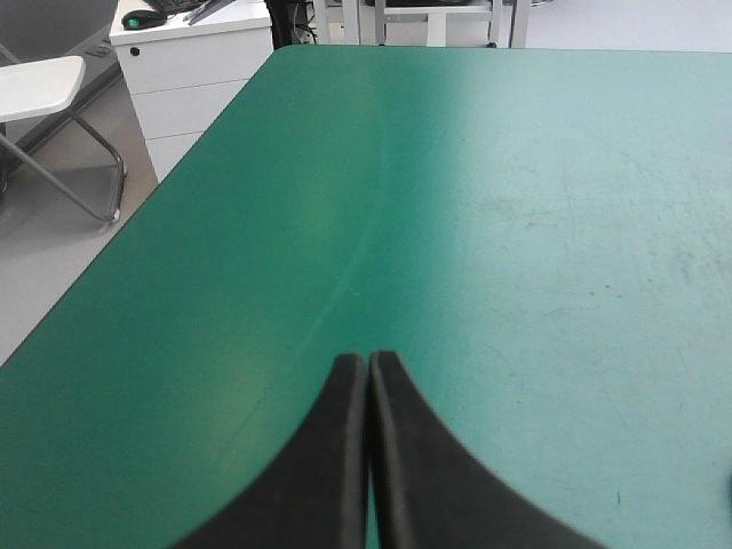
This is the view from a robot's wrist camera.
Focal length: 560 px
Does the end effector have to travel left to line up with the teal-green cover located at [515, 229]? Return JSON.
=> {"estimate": false}
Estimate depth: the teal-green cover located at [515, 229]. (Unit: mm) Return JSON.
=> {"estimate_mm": 439}
